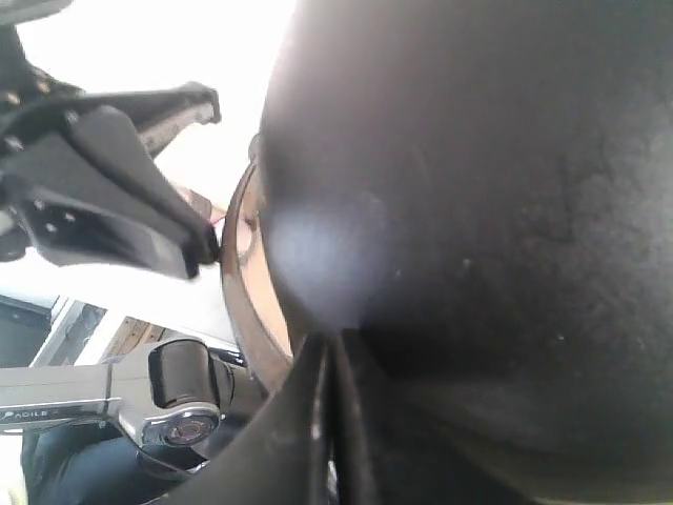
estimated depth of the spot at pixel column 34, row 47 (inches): 27.4
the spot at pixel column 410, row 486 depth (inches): 2.5
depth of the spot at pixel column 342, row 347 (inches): 4.2
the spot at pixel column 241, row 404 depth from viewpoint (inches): 21.4
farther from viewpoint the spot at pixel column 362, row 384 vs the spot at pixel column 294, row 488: spot at pixel column 362, row 384
